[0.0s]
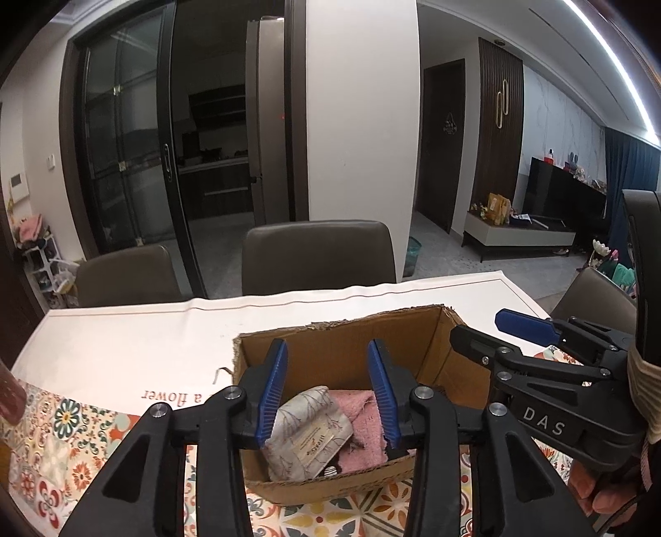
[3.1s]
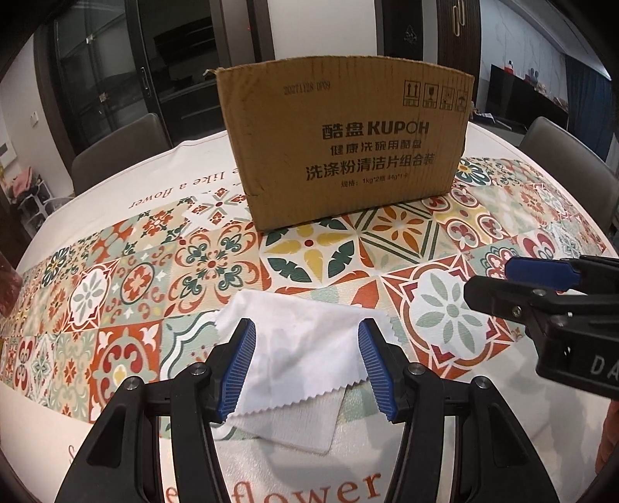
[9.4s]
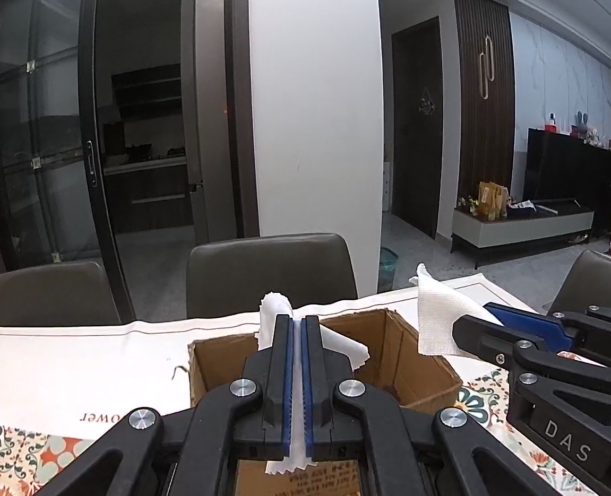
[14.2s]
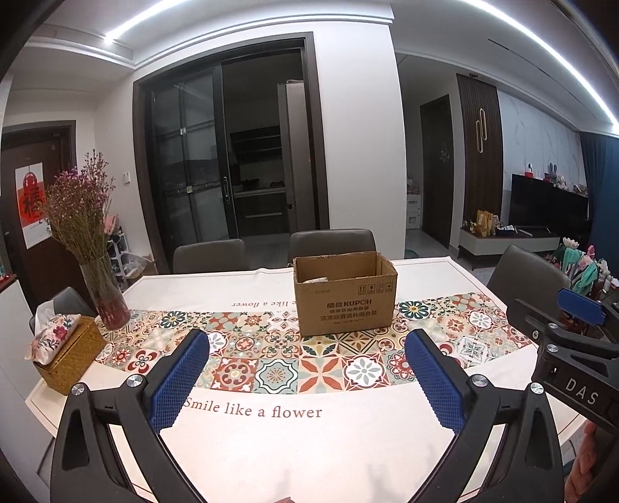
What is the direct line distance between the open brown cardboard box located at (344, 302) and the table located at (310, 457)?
0.330 m.
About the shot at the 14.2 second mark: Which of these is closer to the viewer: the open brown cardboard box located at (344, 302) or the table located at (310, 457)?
The table.
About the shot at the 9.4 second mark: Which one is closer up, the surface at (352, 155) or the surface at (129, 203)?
The surface at (352, 155).
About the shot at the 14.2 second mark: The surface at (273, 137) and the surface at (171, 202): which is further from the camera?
The surface at (273, 137).
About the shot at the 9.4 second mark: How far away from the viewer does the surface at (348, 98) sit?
1.301 m.
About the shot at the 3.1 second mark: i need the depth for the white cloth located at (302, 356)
0.132 m.
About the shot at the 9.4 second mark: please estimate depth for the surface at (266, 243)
0.709 m.
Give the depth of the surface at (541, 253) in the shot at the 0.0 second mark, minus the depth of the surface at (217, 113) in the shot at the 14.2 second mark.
0.781 m.
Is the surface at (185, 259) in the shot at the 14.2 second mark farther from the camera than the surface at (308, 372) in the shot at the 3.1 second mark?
Yep.
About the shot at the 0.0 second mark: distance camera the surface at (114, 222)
1.176 m.
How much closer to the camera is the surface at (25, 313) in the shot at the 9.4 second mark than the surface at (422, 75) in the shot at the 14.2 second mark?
1.664 m.
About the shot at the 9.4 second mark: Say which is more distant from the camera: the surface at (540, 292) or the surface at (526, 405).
The surface at (540, 292).
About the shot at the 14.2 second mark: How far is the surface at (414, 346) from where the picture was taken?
0.098 m.
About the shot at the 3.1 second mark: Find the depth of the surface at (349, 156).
0.179 m.
